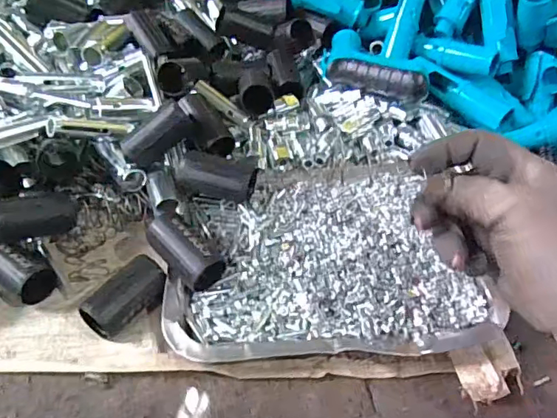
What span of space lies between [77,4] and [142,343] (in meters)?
0.455

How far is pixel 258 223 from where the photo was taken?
0.443 meters

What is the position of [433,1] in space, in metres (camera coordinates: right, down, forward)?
(0.180, -0.241, 0.600)

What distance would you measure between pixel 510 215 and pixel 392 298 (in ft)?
0.426

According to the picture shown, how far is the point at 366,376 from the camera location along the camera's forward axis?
1.221ft

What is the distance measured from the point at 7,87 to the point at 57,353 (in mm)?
238

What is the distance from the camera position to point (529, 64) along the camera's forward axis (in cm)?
56.5

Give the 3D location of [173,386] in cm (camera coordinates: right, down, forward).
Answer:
(-7.3, 12.4, 36.0)

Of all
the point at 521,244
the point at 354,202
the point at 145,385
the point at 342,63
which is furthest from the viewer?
the point at 342,63

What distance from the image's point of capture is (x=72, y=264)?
433 mm

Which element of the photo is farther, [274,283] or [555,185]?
[274,283]

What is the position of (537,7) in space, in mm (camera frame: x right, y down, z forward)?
(267, -208, 531)

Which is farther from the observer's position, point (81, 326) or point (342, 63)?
point (342, 63)

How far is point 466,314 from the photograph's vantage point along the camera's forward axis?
0.384 m

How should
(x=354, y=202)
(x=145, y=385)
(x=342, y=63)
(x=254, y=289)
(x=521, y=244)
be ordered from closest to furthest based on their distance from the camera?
(x=521, y=244)
(x=145, y=385)
(x=254, y=289)
(x=354, y=202)
(x=342, y=63)

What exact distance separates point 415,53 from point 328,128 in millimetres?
145

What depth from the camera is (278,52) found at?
0.585 m

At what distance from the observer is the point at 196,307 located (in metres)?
0.390

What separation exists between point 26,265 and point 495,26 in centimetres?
51.2

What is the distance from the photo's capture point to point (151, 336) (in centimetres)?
38.0

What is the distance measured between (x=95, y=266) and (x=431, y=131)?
0.344 metres

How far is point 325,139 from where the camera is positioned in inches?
20.10
